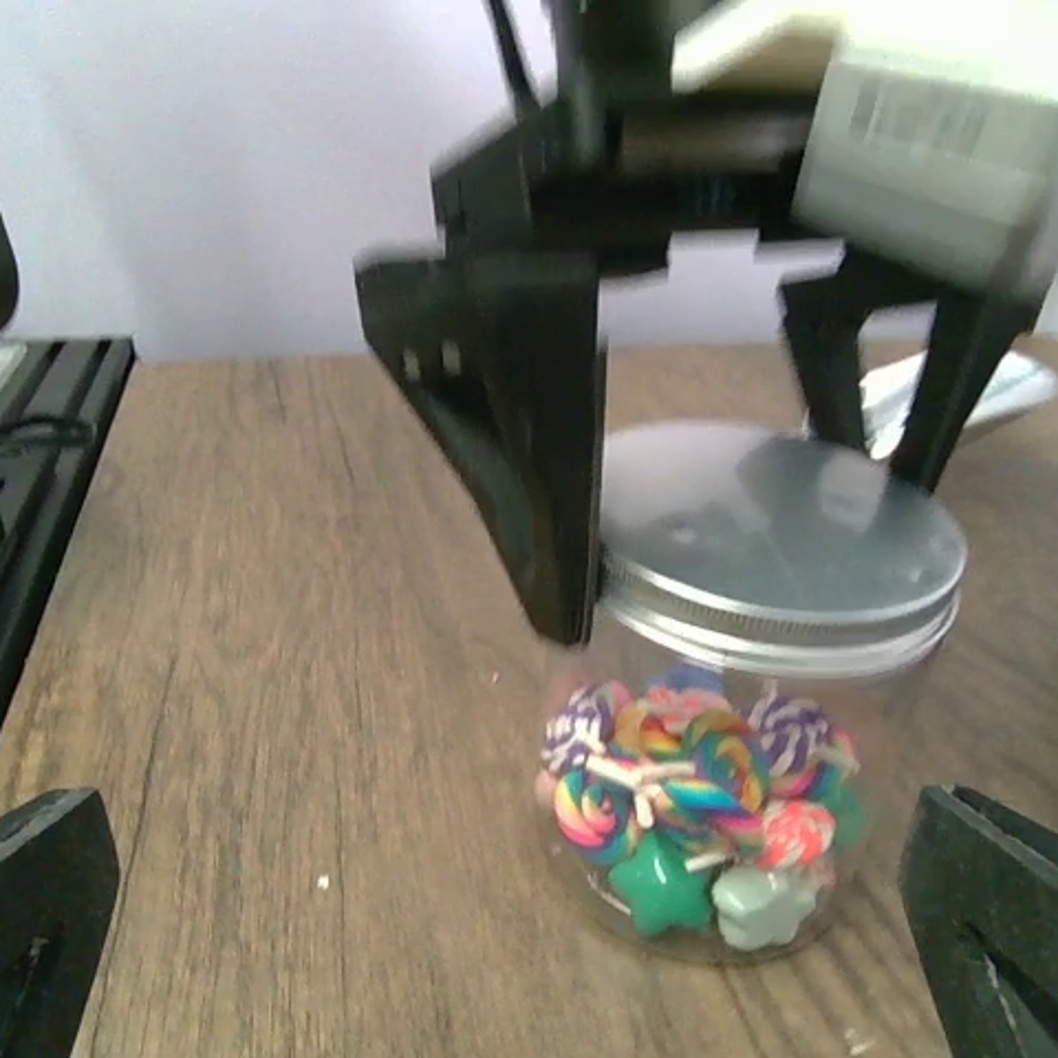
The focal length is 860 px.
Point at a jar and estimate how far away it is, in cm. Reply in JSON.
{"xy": [724, 743], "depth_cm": 17.2}
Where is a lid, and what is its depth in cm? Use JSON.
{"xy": [768, 552], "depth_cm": 17.0}
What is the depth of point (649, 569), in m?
0.164
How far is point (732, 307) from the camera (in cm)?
68.5
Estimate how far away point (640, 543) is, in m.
0.172
